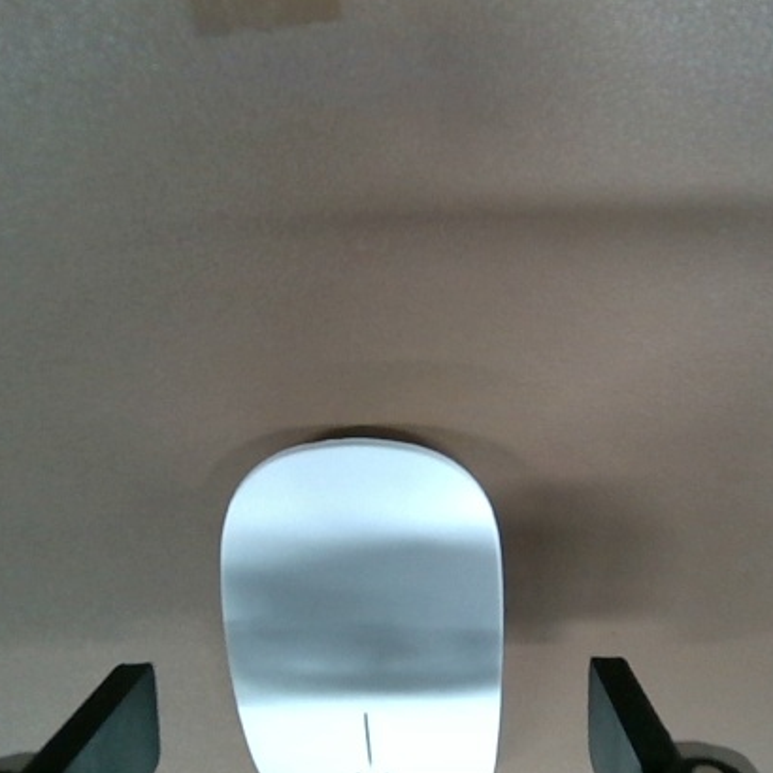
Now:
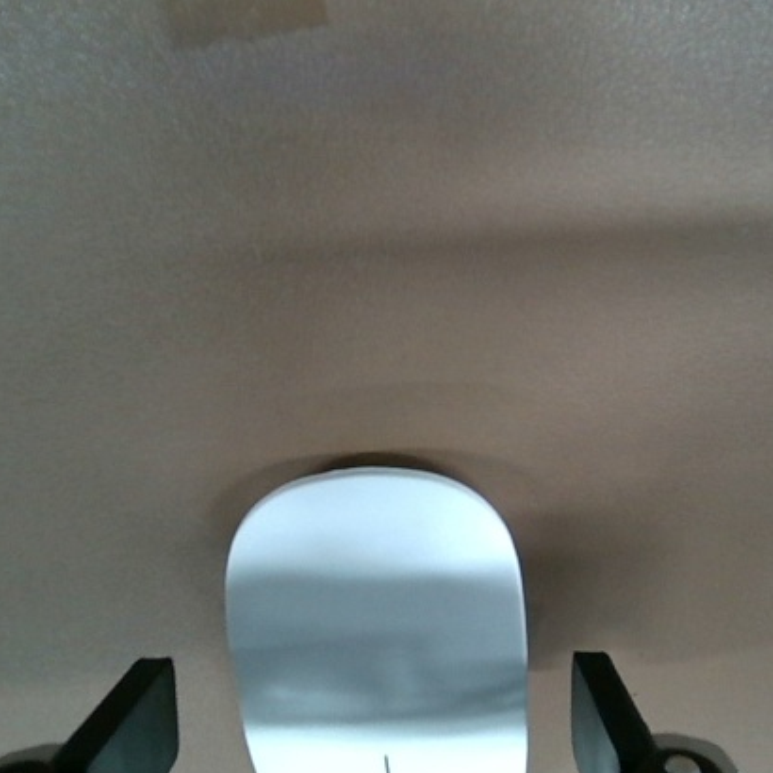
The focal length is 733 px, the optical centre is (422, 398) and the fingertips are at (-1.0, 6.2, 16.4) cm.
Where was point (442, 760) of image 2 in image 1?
[420, 722]
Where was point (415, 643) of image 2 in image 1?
[397, 611]
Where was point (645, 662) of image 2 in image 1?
[618, 641]
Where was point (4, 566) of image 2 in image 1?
[12, 519]
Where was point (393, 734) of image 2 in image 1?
[374, 697]
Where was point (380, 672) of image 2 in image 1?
[363, 637]
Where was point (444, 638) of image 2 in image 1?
[425, 606]
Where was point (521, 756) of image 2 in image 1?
[493, 724]
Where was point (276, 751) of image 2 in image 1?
[262, 711]
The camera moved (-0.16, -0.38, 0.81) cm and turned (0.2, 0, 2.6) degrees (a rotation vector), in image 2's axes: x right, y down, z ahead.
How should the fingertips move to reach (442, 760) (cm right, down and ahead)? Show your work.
Same point in image 1: (420, 722)
Lens distortion: small
Corrected for the turn = (420, 722) rotated by (-0.2, 0, -2.6) degrees = (435, 725)
Shift in y = 725 − 760 = -35 px
Pixels from centre = 725 − 398 = 327 px
Depth = (focal length × move down − pixels from centre × move ahead) ÷ shift = (733 × (-0.38) − 327 × 0.81) ÷ (-35) = (-278.54 − 264.87) ÷ (-35) = -543.41 ÷ (-35) = 15.5 cm
Right of the camera = (x − centre x) × depth ÷ focal length = (442 − 422) × 15.5 ÷ 733 = 0.4 cm
Down from the camera = (y − centre y) × depth ÷ focal length = (760 − 398) × 15.5 ÷ 733 = 7.7 cm
Offset = (right, down, depth) − fingertips = (0.4, 7.7, 15.5) − (-1.0, 6.2, 16.4) = (1.4, 1.5, -0.9) cm
If I closed now, would that point be between the fingertips? maybe
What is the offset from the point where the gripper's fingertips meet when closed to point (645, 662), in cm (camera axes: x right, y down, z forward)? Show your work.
Same point in image 1: (618, 641)
Lens distortion: small
Corrected for the turn = (618, 641) rotated by (-0.2, 0, -2.6) degrees = (629, 635)
Shift in y = 635 − 662 = -27 px
Pixels from centre = 635 − 398 = 237 px
Depth = (focal length × move down − pixels from centre × move ahead) ÷ shift = (733 × (-0.38) − 237 × 0.81) ÷ (-27) = (-278.54 − 191.97) ÷ (-27) = -470.51 ÷ (-27) = 17.4 cm
Right of the camera = (x − centre x) × depth ÷ focal length = (645 − 422) × 17.4 ÷ 733 = 5.3 cm
Down from the camera = (y − centre y) × depth ÷ focal length = (662 − 398) × 17.4 ÷ 733 = 6.3 cm
Offset = (right, down, depth) − fingertips = (5.3, 6.3, 17.4) − (-1.0, 6.2, 16.4) = (6.3, 0.1, 1.0) cm
If I closed now, would that point be between the fingertips? no
